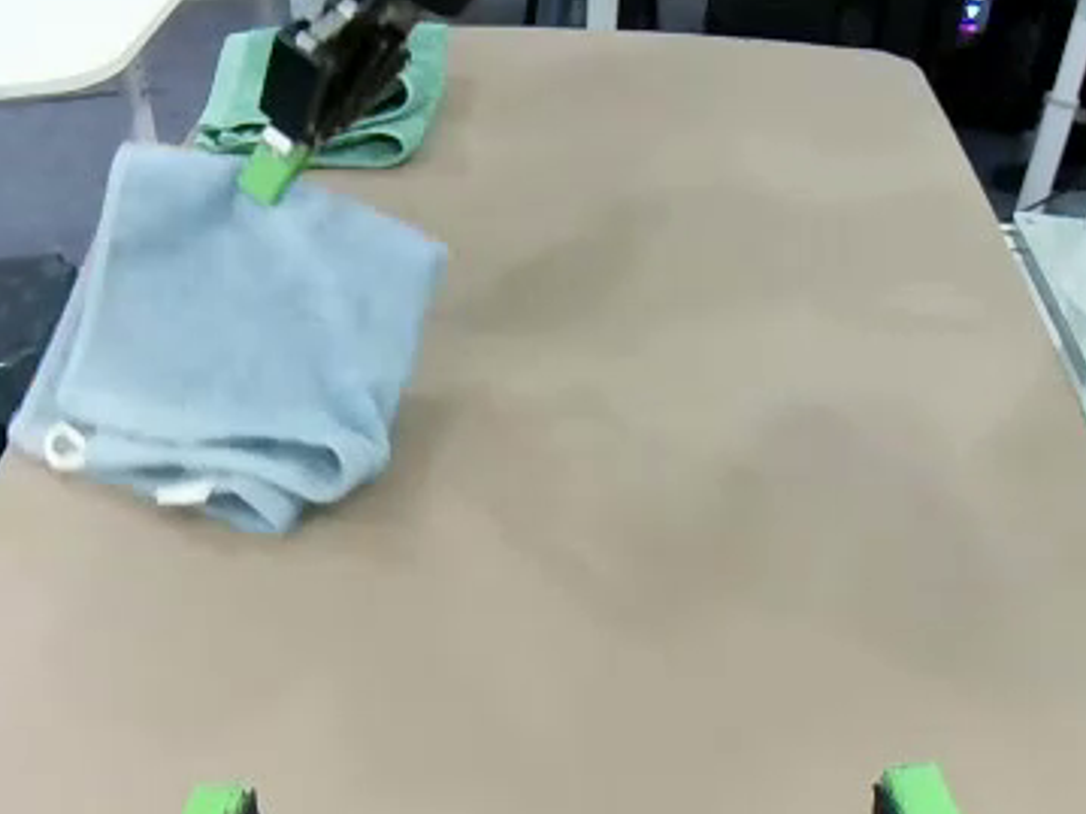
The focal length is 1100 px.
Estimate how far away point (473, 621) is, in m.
0.476
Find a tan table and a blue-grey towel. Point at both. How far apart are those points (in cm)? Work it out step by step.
Tan table: at (718, 518), depth ≈ 52.0 cm
Blue-grey towel: at (237, 337), depth ≈ 52.5 cm
Difference in the image plane ≈ 25.2 cm
Depth difference = 52.5 - 52.0 = 0.5 cm
Distance = √(difference in the image plane² + depth difference²) = √(25.2² + 0.5²) = 25.2 cm
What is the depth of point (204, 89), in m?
2.556
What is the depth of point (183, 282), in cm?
52.3
